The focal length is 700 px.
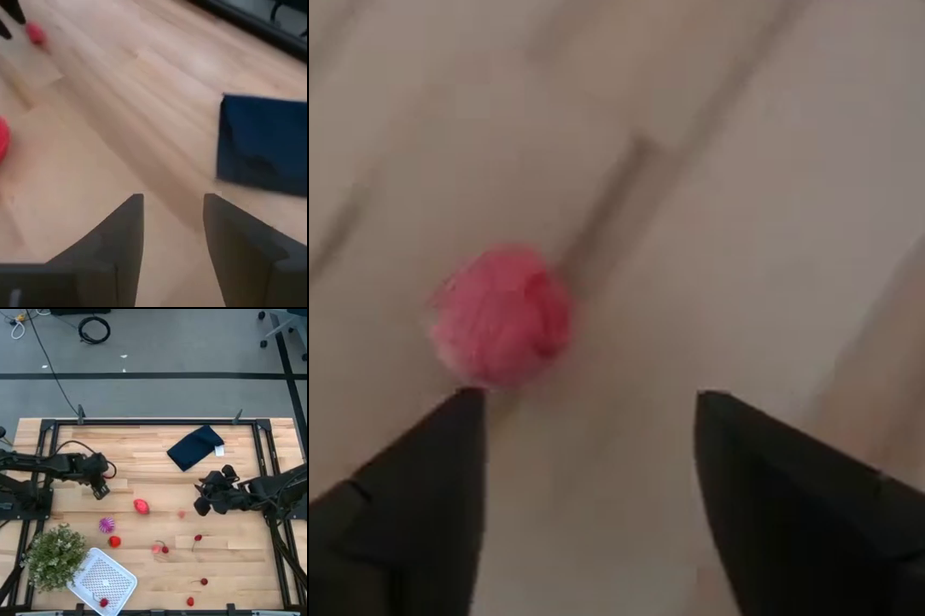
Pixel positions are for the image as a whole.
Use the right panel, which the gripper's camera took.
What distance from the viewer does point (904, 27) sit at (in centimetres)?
14.0

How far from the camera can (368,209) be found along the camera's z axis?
13.1cm

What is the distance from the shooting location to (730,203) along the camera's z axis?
0.446 ft

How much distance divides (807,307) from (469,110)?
0.07m

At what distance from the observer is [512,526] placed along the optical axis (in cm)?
13.0

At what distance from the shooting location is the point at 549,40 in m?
0.14

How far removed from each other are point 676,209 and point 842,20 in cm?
4.9

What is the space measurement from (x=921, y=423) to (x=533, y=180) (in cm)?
8.5

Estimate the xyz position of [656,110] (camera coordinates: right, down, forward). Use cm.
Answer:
(0.7, -3.8, 13.6)

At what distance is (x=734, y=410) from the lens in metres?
0.10

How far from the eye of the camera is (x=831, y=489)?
76 mm

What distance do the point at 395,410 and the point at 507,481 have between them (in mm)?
25

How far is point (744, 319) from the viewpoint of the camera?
0.443ft

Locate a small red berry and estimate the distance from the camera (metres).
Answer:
[499,315], 0.122 metres

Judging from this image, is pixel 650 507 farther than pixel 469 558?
Yes

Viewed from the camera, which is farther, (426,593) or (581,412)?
(581,412)

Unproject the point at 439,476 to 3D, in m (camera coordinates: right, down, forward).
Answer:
(-0.019, 0.018, 0.073)
